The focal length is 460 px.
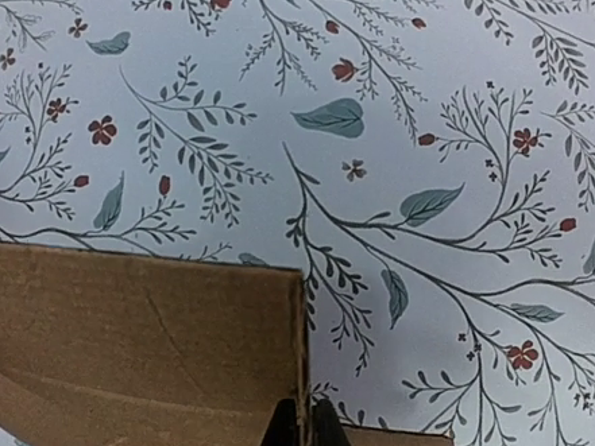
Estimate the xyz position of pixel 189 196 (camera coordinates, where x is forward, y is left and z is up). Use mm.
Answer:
(220, 52, 13)

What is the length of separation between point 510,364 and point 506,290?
3.8cm

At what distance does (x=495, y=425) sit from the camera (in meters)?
0.203

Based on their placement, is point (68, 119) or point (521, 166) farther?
point (68, 119)

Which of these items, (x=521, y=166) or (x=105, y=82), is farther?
(x=105, y=82)

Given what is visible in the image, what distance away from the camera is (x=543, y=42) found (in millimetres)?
206

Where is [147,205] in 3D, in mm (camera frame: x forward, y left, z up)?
(222, 75, 8)

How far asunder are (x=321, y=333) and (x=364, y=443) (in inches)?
2.38

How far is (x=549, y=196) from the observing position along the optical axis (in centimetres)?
20.4

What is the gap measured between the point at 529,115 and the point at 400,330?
124 millimetres

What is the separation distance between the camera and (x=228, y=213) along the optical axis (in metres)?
0.218

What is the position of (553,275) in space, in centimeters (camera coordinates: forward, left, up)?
(20.3, -12.6, -2.8)

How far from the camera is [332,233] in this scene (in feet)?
0.700

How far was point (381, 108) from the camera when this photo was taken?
0.213 m

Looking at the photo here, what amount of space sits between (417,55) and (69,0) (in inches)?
8.08

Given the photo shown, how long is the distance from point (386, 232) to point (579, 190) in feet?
0.338

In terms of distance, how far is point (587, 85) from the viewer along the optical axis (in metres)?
0.203

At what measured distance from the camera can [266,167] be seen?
217mm

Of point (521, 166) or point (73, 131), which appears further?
point (73, 131)

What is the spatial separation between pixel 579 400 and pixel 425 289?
109 millimetres

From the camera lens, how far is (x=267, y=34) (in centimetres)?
21.9
